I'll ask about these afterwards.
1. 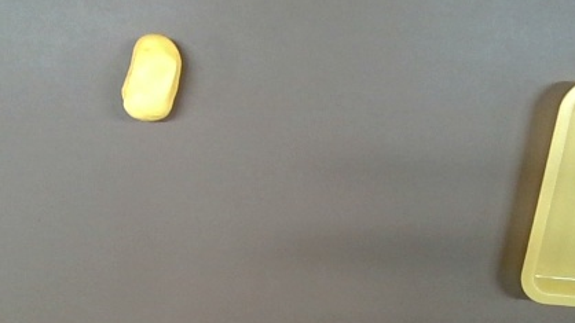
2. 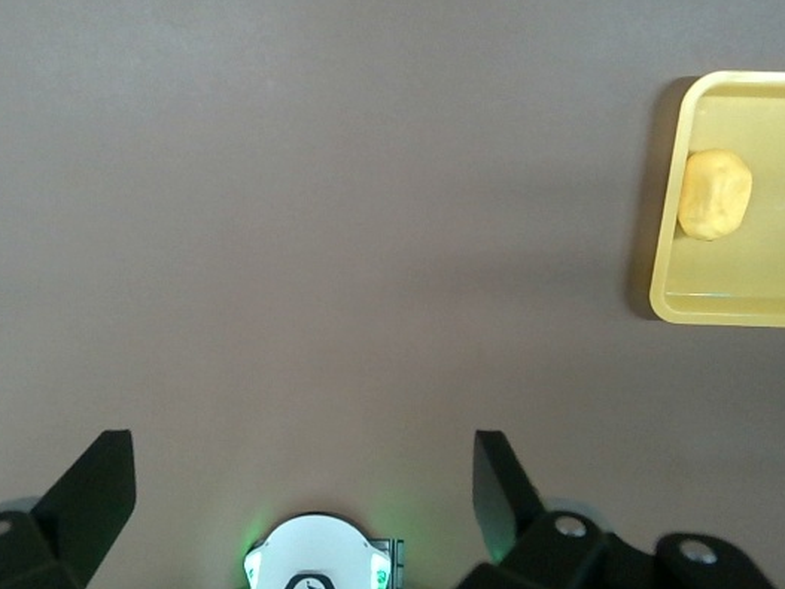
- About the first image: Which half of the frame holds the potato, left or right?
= left
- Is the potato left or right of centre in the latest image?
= right
